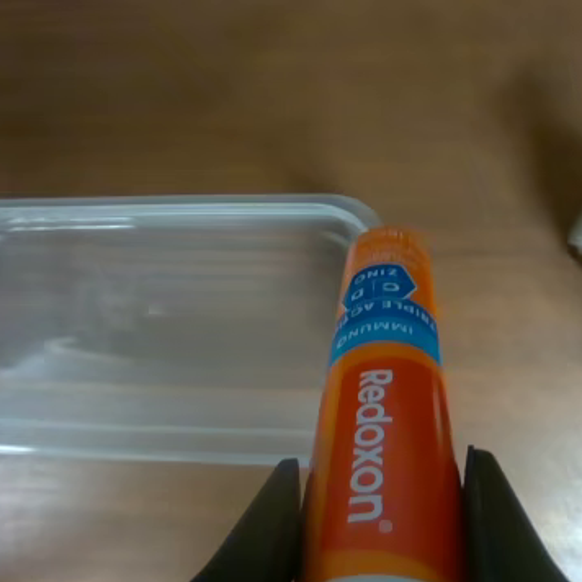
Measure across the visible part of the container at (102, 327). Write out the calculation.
True size ≈ 18.6 cm
Opposite edges: (106, 198), (106, 456)
Apparent size = 456 - 198 = 258 px
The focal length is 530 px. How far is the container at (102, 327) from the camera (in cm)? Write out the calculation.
Depth = focal length * true size / apparent size = 530 * 18.6 / 258 = 38.2 cm
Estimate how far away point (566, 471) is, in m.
0.349
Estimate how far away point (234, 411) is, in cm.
37.0
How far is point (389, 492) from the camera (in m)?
0.074
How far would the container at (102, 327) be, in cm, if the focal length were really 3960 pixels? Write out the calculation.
Depth = focal length * true size / apparent size = 3960 * 18.6 / 258 = 285.5 cm
